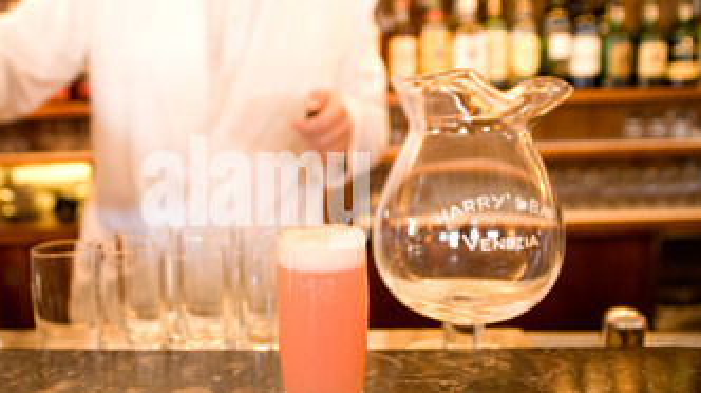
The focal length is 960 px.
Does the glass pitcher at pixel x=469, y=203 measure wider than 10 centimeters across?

yes

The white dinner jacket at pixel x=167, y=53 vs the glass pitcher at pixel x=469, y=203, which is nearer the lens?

The glass pitcher is the nearer one.

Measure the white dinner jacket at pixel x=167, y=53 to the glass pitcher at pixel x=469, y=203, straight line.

About 67.0 centimeters apart.

